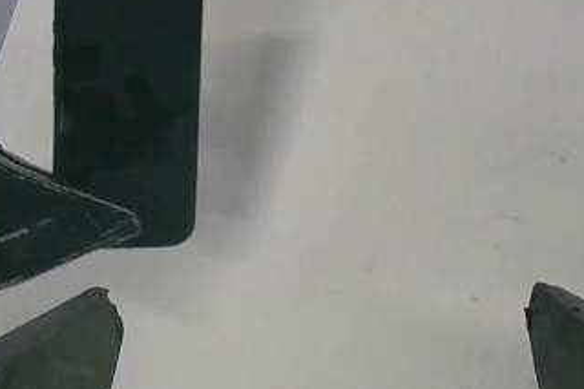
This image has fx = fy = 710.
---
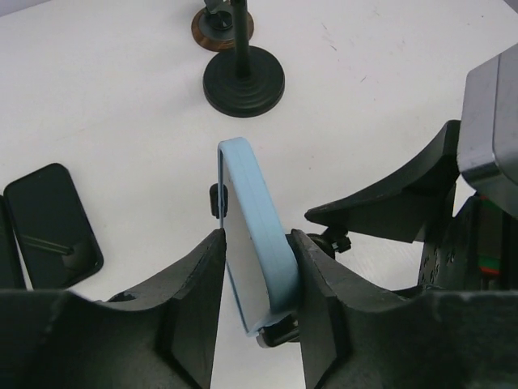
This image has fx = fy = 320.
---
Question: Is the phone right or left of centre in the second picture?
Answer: left

